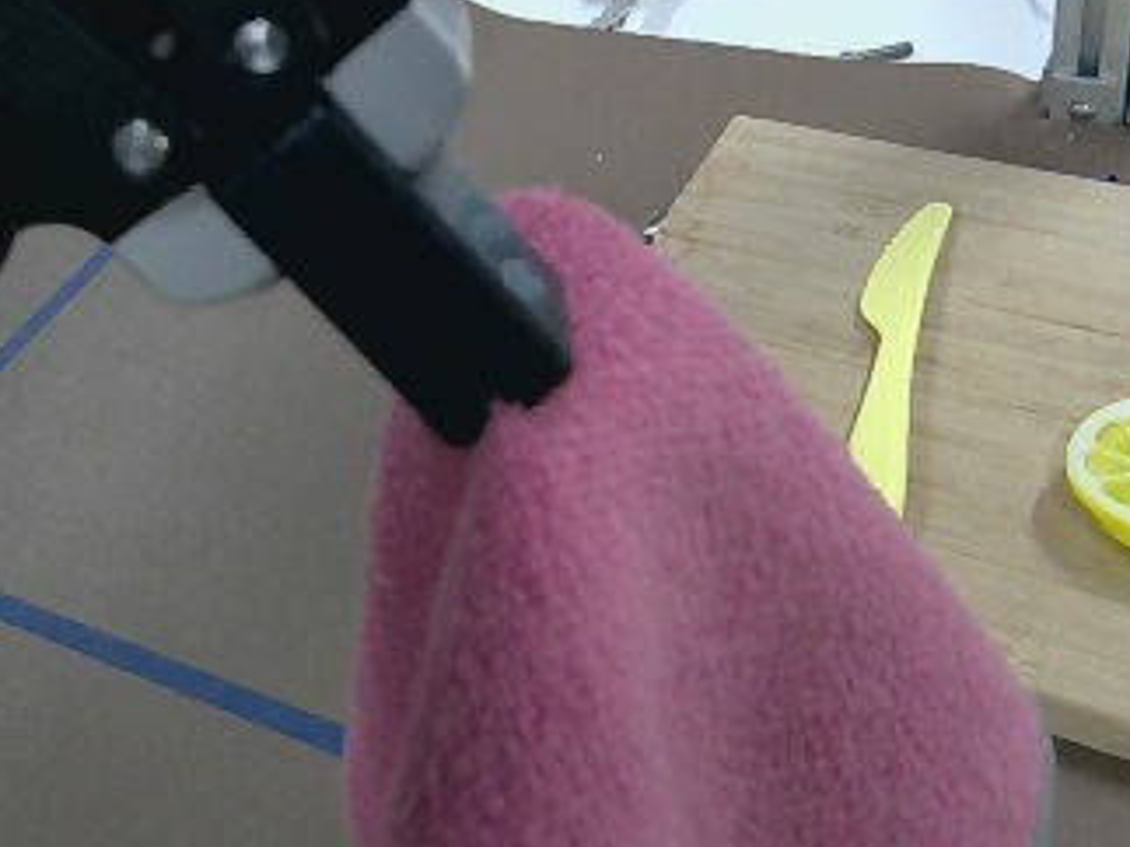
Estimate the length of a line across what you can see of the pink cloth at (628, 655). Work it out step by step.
True span ~ 8.3 cm
Edge pixels: (364, 642), (1013, 676)
Span in the image = sqrt((1013 - 364)**2 + (676 - 642)**2) = 650 px
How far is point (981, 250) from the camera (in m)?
0.61
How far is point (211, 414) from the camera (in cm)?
63.6
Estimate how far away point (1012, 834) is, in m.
0.20
